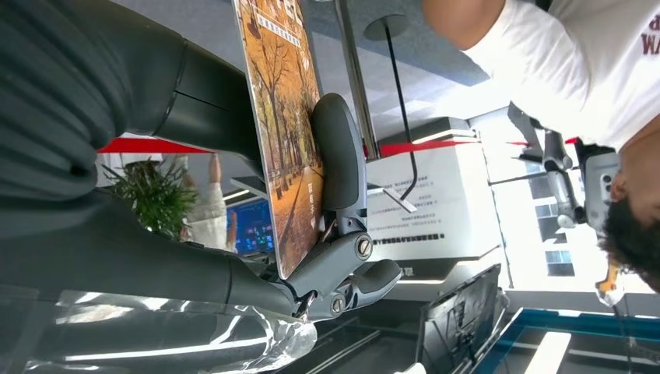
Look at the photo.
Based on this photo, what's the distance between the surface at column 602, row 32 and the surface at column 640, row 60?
8.0cm.
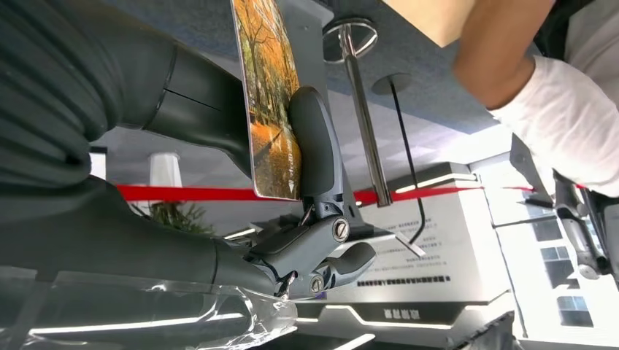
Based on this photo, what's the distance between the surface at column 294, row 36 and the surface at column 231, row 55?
47.5cm.
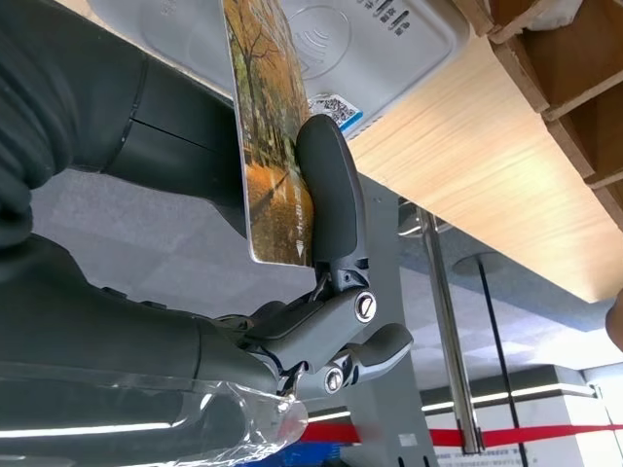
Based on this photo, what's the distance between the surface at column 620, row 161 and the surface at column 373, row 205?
133.5cm.
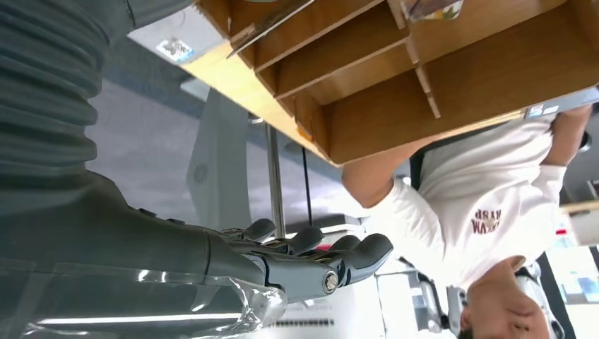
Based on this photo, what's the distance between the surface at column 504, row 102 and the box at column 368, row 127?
11.0cm.
